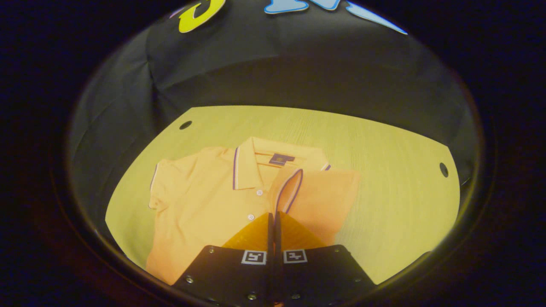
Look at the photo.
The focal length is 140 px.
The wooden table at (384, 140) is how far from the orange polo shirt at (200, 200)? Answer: About 42.0 cm apart.
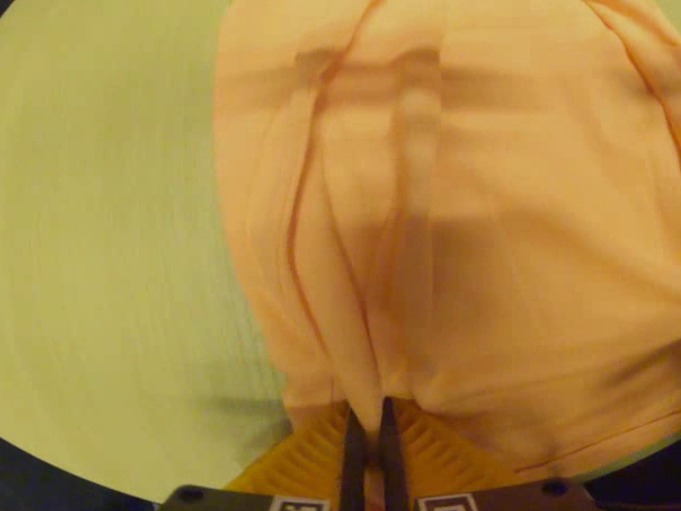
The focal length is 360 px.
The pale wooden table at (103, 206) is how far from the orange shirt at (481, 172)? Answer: About 16.2 cm apart.
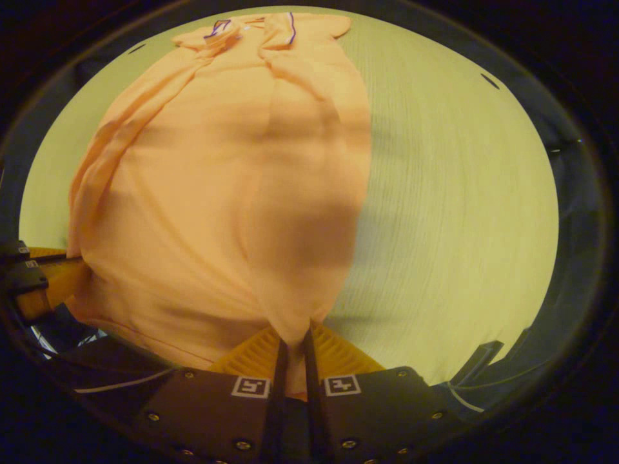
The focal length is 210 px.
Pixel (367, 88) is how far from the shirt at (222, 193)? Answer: About 16.2 cm apart.
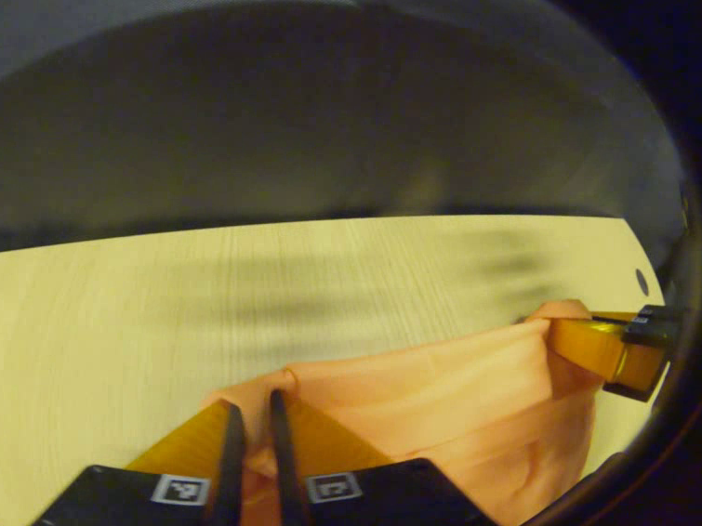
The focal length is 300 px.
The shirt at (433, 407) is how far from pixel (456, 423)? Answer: About 2.8 cm apart.
